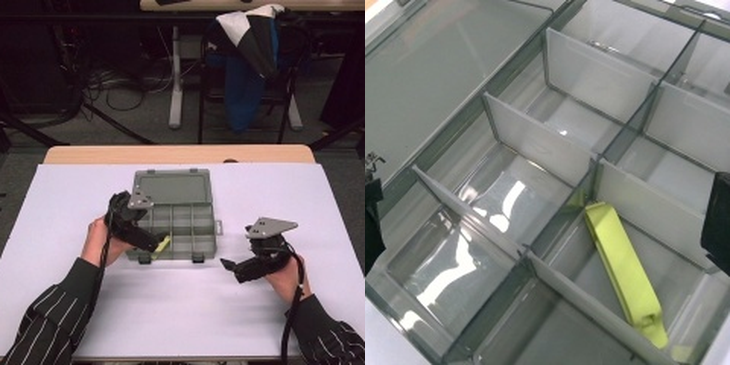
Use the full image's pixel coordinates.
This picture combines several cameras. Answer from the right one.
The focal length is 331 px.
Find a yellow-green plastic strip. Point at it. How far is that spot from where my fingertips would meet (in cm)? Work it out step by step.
Where the fingertips would meet: at (548, 188), depth ≈ 11.2 cm
Yellow-green plastic strip: at (624, 273), depth ≈ 14.2 cm
Forward = object depth - fingertip depth = 14.2 - 11.2 = 3.0 cm
Right of the fingertips ≈ 3.6 cm
Down from the fingertips ≈ 3.7 cm
Straight-line distance = sqrt(forward^2 + right^2 + down^2) = sqrt(3.0^2 + 3.6^2 + 3.7^2) = 6.0 cm
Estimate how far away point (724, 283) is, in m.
0.147
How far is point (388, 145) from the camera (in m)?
0.206
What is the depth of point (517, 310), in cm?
15.2
